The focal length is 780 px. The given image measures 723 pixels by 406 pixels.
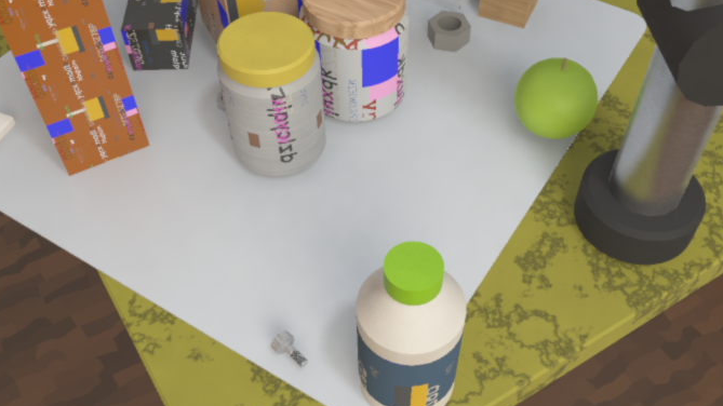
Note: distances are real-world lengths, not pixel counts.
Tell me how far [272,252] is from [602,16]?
1.235 ft

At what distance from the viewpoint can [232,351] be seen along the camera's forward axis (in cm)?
48.7

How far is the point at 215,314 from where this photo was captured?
0.502 m

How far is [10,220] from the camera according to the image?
5.504ft

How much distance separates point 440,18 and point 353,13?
0.478 feet

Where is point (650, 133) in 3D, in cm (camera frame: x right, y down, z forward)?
(17.2, -4.1, 45.9)

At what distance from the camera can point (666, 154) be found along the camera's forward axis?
463 millimetres

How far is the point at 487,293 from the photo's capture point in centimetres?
51.1

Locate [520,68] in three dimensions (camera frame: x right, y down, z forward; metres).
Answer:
(0.133, -0.112, 0.650)

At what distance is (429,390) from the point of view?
0.426 metres

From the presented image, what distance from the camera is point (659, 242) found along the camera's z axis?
49.9 cm

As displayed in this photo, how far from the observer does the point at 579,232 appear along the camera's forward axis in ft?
1.777

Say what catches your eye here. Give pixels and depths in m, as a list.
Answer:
- jar (272,92): 0.511 m

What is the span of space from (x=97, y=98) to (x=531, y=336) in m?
0.333
